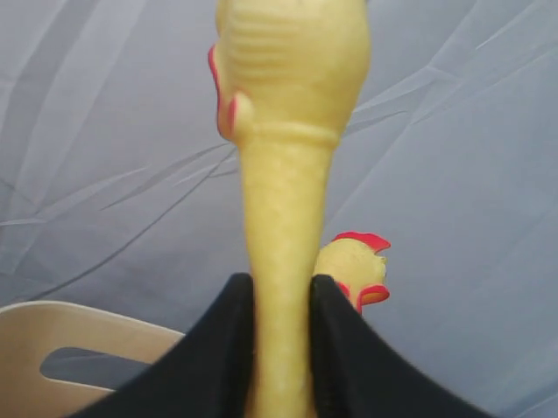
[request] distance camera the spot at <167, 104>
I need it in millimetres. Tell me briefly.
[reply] From the viewpoint of this photo, the spot at <167, 104> is 366 mm away.
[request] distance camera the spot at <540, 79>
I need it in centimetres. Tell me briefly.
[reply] Seen from the camera, the spot at <540, 79> lies at a depth of 44.1 cm.
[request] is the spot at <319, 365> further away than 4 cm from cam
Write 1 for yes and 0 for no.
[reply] 1
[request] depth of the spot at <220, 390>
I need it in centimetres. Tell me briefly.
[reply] The distance between the lens and the spot at <220, 390> is 6.7 cm.
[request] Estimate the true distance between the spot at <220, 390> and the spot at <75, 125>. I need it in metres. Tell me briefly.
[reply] The straight-line distance between the spot at <220, 390> and the spot at <75, 125> is 0.350 m.
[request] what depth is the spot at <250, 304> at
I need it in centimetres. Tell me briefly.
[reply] The depth of the spot at <250, 304> is 10.0 cm.
